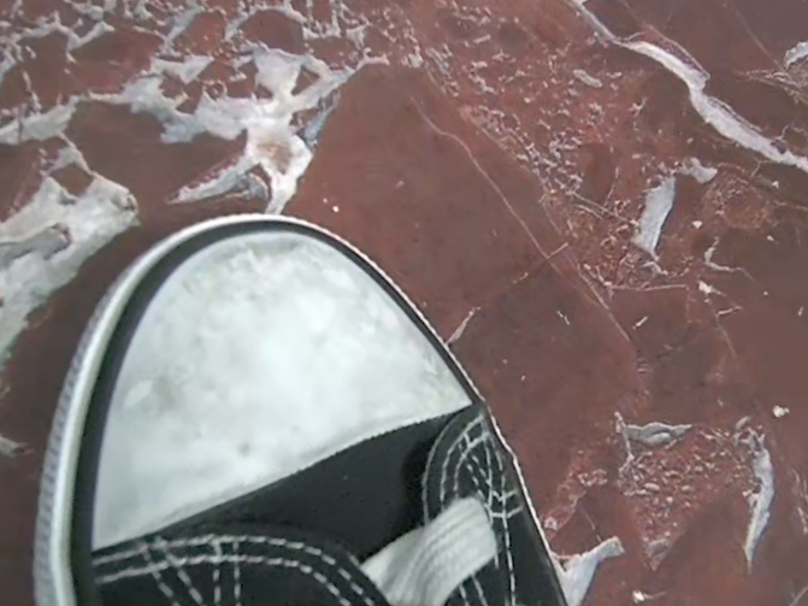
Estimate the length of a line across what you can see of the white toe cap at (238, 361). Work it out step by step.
True size ≈ 4.2 cm
Edges: (195, 253), (284, 476)
Size in the image = √((284 - 195)² + (476 - 253)²) = 240 px
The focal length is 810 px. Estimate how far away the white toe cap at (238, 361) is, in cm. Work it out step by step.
Distance = focal length × true size / size in the image = 810 × 4.2 / 240 = 14.2 cm
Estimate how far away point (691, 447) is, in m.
0.218
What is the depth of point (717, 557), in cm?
20.7
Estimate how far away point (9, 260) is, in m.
0.175
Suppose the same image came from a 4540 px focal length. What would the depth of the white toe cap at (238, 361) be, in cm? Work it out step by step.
Distance = focal length × true size / size in the image = 4540 × 4.2 / 240 = 79.5 cm
